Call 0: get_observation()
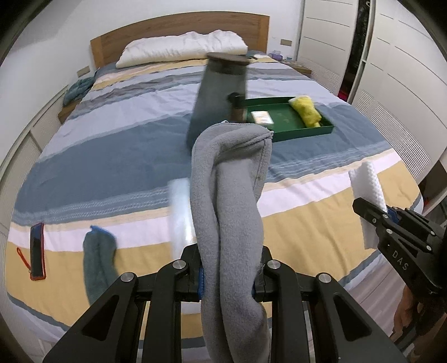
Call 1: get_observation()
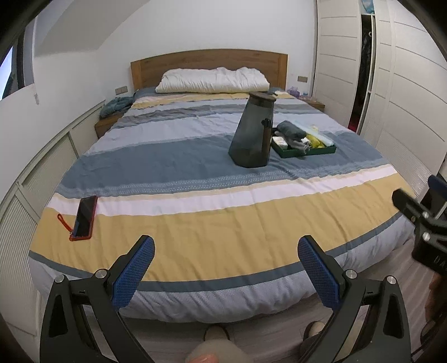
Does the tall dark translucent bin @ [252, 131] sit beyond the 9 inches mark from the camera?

yep

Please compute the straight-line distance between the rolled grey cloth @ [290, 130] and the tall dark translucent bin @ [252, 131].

approximately 8.5 inches

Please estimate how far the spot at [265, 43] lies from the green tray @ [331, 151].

approximately 69.4 inches

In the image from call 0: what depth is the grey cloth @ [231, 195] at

approximately 3.8 inches

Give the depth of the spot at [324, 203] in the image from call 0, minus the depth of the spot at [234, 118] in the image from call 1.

-22.4 inches

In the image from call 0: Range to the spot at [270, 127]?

approximately 18.4 inches

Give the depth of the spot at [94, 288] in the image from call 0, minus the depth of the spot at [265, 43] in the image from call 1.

-50.8 inches

